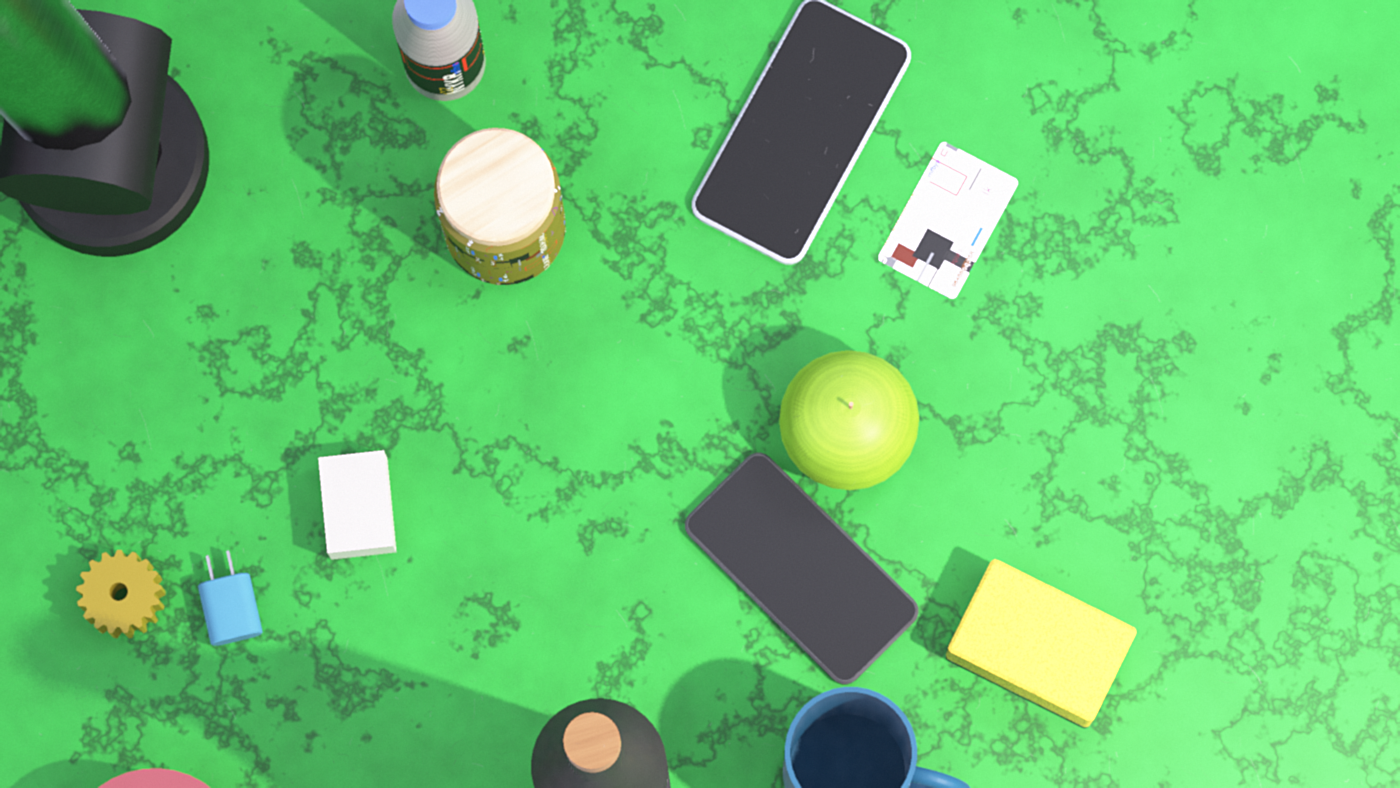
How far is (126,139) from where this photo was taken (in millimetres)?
2481

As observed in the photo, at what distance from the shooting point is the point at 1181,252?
2.613m

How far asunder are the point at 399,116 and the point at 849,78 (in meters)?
0.280

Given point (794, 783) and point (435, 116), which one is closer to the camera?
point (794, 783)

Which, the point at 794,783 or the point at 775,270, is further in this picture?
the point at 775,270

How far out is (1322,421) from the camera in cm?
259.1

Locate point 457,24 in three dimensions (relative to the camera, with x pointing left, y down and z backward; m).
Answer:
(0.145, -0.221, -2.534)

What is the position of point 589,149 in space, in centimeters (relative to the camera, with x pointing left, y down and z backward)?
(6.8, -15.2, -263.0)

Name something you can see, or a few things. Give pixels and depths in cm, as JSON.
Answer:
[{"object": "phone", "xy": [801, 568], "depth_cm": 256.7}, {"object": "charger", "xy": [229, 607], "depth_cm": 255.7}]

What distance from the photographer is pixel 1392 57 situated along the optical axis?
2.637m

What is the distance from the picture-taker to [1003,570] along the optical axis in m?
2.533

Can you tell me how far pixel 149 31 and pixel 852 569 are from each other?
529 millimetres

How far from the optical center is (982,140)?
262.9 centimetres

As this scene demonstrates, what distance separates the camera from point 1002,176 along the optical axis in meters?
2.623

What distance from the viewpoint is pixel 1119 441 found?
2590mm

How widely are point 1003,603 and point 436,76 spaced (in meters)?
0.470

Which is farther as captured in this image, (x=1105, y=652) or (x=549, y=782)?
(x=1105, y=652)

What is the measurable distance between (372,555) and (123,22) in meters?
0.357
